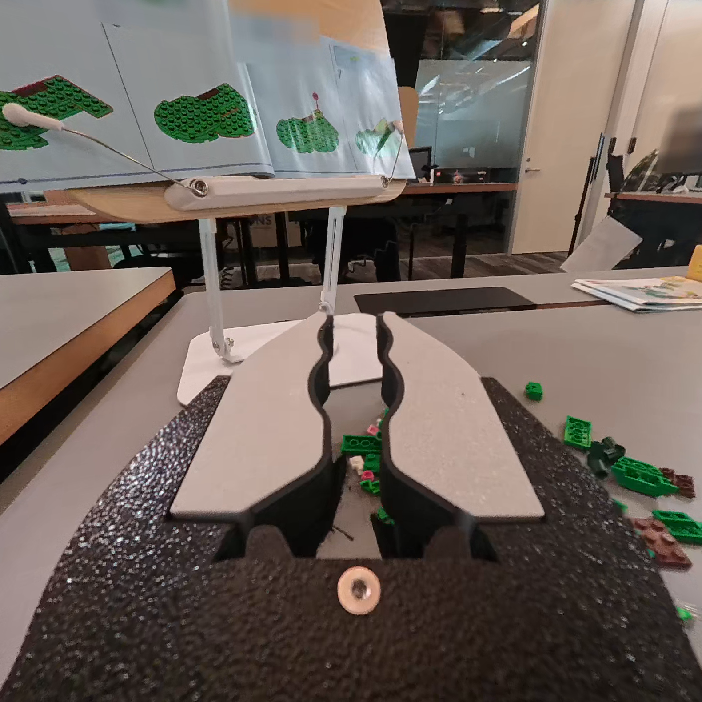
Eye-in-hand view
I'd like the distance from the camera to the point at (84, 510). -> 0.21 m.
What depth does the camera see the point at (662, 646) at? -> 0.05 m.
Compute the norm of the vector from the point at (84, 510) to the point at (624, 182). -> 3.68 m.
By what amount is the point at (588, 25) deeper than the point at (53, 678)? -> 3.23 m.
